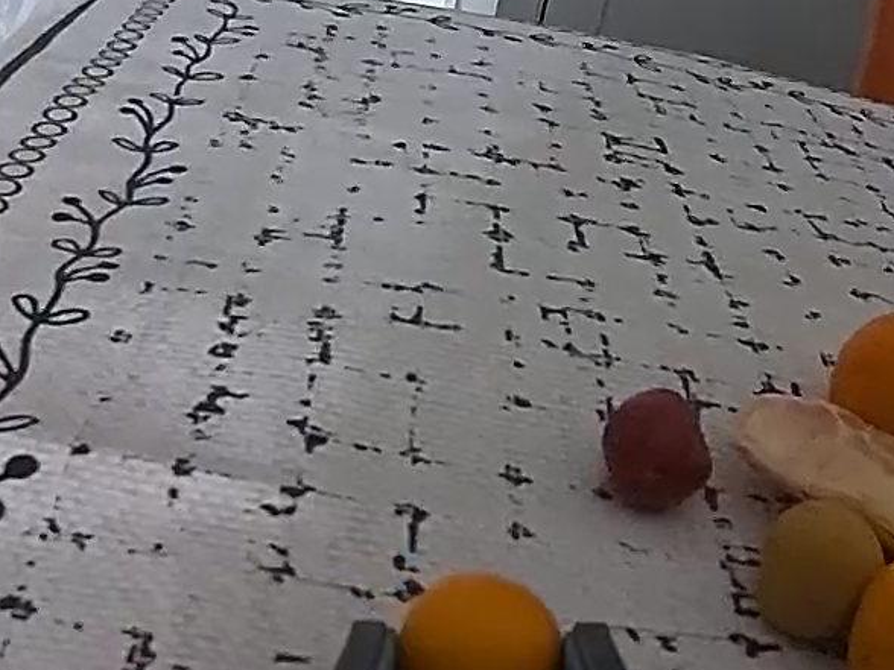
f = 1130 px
Question: Would a student be correct in claiming the camera is closer to the small orange @ (476, 646) than to the red fruit @ (662, 461)?
Answer: yes

Question: Which way does the greenish fruit @ (821, 558) slide in the picture if it's pulled toward the small orange @ (476, 646), left or right?
Answer: left

Question: To wedge a folded napkin into the gap between the red fruit @ (662, 461) and the greenish fruit @ (821, 558), which side of the red fruit @ (662, 461) should it go against, from the camera's view: left or right?
Answer: right

Question: To touch the small orange @ (476, 646), would the camera have to travel farther than the red fruit @ (662, 461) is from it?
Answer: no

Question: If the arm adds an item to the right end of the row formed by the red fruit @ (662, 461) and the small orange @ (476, 646), which one does it go next to, the small orange @ (476, 646) or the red fruit @ (662, 461)?
Answer: the red fruit

